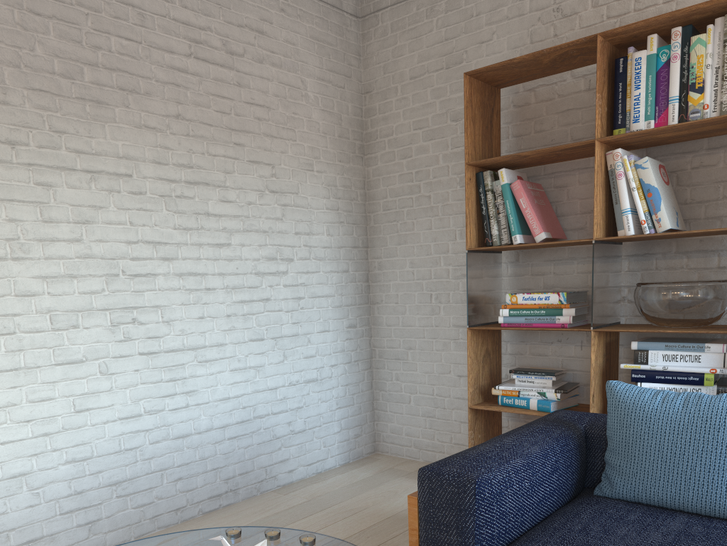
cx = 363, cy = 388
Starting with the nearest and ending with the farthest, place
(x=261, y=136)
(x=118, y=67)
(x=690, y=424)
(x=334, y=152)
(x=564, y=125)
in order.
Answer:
(x=690, y=424), (x=118, y=67), (x=564, y=125), (x=261, y=136), (x=334, y=152)

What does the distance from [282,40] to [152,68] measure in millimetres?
894

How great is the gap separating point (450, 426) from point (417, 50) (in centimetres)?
227

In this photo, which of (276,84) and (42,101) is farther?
(276,84)

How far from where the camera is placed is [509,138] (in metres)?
3.38

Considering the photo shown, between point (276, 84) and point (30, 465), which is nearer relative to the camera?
point (30, 465)

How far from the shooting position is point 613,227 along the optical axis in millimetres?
2913

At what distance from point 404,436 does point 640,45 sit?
2.53m

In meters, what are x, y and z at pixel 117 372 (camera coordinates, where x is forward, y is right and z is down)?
(2.87, -1.14, -0.08)

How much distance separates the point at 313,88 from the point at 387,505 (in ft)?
8.04

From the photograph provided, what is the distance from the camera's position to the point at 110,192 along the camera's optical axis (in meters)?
2.78

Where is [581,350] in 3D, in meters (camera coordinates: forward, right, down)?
(3.30, 1.16, -0.20)

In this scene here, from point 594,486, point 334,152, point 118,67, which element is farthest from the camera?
point 334,152

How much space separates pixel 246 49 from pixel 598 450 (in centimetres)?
269

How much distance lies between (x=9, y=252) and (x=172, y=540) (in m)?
1.43

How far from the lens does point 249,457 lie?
3.50 metres

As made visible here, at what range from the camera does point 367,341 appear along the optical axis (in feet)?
13.8

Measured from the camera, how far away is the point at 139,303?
9.60 feet

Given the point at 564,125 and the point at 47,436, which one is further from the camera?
the point at 564,125

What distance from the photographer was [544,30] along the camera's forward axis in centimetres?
317

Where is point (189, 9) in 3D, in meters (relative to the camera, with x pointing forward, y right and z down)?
(3.00, -0.85, -1.84)

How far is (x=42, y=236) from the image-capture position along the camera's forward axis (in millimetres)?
2578

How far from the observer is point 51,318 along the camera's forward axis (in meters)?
2.63
